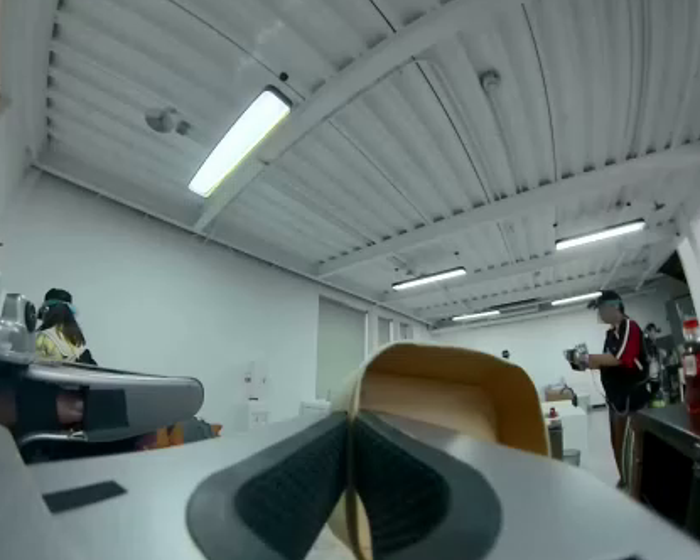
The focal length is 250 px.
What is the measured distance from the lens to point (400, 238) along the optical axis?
312.5cm

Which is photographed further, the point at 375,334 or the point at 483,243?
the point at 375,334

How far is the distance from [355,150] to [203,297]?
2375 mm

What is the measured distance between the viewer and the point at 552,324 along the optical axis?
4.748m

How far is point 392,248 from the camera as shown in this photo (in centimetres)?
317.4

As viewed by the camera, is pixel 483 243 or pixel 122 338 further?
pixel 483 243

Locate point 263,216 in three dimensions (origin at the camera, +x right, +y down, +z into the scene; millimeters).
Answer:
(-990, -733, 2818)

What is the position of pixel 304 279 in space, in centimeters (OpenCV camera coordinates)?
(-74.3, -1.5, 411.7)

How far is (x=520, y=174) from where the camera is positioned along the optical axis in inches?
81.62

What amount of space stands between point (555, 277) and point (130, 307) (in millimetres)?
6686

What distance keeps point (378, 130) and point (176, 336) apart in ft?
9.454

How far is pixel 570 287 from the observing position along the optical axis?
14.340ft

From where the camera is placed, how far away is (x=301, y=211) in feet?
9.002

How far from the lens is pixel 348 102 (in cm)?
149.3

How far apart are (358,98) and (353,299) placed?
151.83 inches

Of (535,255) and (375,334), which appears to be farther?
(375,334)

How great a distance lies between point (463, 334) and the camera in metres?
6.033

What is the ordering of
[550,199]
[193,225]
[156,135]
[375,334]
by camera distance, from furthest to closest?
[375,334] > [193,225] > [550,199] > [156,135]

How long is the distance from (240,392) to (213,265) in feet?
5.346

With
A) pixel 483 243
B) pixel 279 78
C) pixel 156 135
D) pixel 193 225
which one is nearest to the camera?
pixel 279 78

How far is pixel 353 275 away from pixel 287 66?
11.014 feet

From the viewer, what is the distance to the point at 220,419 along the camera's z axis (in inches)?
101.46

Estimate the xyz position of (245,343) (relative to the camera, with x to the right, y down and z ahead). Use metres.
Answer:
(-1.355, 0.815, 3.107)
